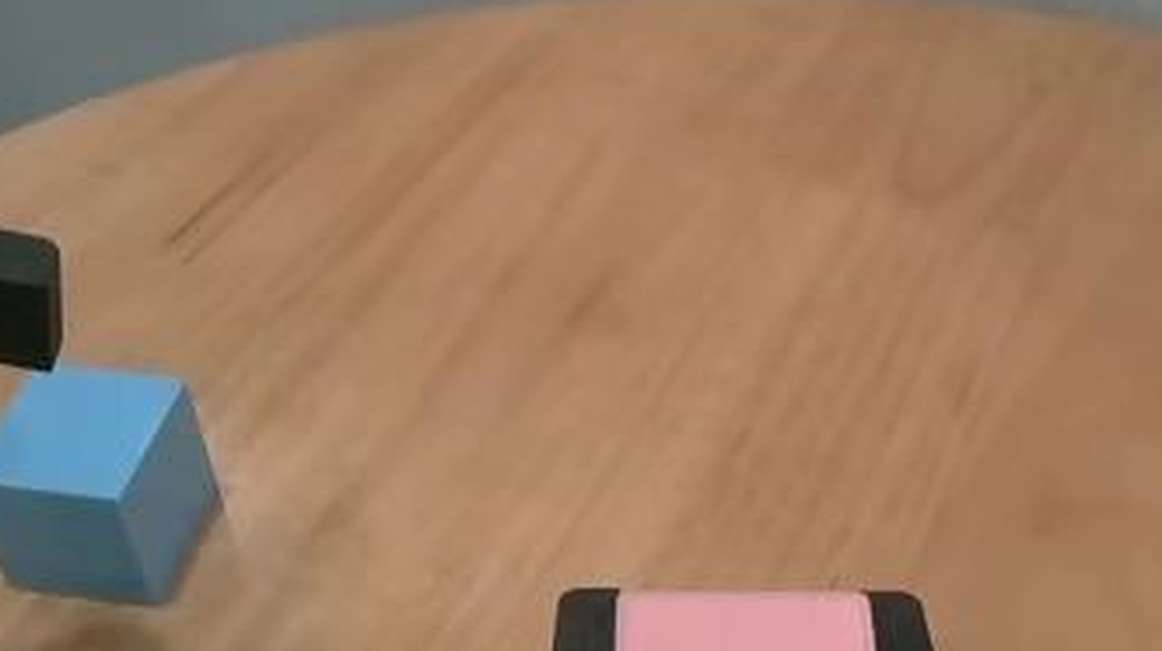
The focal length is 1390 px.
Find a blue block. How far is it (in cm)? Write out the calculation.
Location: (92, 491)
Edges: (76, 592), (104, 374)
Size in pixels = √((104 − 76)² + (592 − 374)²) = 220 px
True size ≈ 4.0 cm
Depth = focal length × true size ÷ size in pixels = 1390 × 4.0 ÷ 220 = 25.3 cm
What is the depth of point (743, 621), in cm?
15.4
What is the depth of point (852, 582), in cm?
25.9
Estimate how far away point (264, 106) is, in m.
0.38
